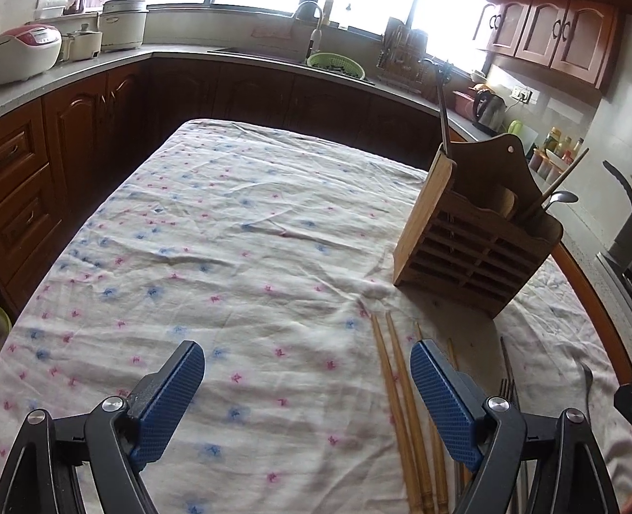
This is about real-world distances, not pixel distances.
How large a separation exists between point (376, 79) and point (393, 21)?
0.406 metres

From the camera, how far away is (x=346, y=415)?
192mm

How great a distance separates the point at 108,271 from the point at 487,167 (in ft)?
1.256

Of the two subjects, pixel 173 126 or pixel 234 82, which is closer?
pixel 234 82

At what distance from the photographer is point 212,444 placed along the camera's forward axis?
15.3 centimetres

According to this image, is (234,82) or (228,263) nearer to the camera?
(228,263)

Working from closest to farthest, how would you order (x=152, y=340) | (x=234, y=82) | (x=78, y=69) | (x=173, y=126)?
(x=152, y=340) → (x=78, y=69) → (x=234, y=82) → (x=173, y=126)

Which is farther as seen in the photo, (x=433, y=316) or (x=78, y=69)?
(x=78, y=69)

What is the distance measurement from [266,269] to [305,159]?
0.869ft

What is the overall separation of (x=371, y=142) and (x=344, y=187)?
1.064 meters

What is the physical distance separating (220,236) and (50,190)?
3.019 feet

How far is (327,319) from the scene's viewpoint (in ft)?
0.832

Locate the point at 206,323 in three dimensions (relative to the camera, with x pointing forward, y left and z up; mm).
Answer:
(218, 84, -51)

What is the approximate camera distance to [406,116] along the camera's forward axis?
127.0 centimetres

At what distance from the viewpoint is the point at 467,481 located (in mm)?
162

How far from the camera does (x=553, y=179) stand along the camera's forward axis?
0.917m

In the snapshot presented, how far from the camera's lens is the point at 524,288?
0.382m

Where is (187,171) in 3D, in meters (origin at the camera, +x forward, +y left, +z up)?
(0.371, 0.172, 0.116)

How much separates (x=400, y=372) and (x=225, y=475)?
0.511 feet

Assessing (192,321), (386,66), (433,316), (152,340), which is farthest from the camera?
(386,66)

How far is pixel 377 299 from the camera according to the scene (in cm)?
28.6

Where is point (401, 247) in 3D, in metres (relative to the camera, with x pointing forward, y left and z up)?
(0.331, -0.095, 0.011)

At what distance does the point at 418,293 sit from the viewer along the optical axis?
30.9 cm
